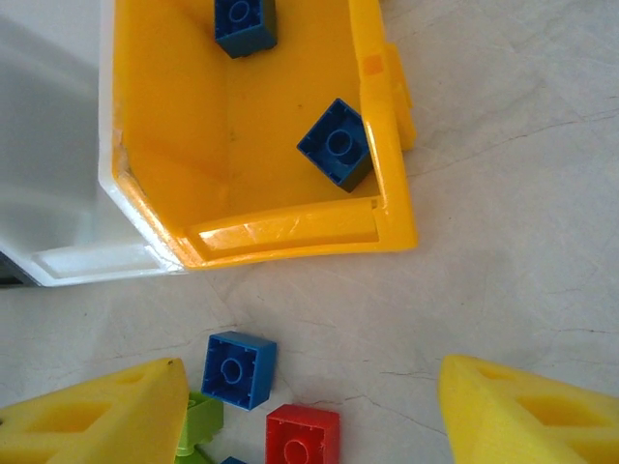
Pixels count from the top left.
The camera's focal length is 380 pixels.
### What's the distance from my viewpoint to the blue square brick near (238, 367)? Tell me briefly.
Roughly 206 millimeters from the viewpoint.

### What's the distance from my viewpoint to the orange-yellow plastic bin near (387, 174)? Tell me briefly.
Roughly 136 millimeters from the viewpoint.

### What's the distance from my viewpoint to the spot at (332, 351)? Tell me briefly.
Roughly 199 millimeters from the viewpoint.

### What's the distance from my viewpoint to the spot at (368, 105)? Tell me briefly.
Roughly 124 millimeters from the viewpoint.

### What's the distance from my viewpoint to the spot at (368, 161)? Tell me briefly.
Roughly 182 millimeters from the viewpoint.

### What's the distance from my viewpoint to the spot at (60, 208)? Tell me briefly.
Roughly 254 millimeters from the viewpoint.

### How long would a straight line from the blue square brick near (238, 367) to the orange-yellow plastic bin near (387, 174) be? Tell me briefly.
Roughly 134 millimeters.

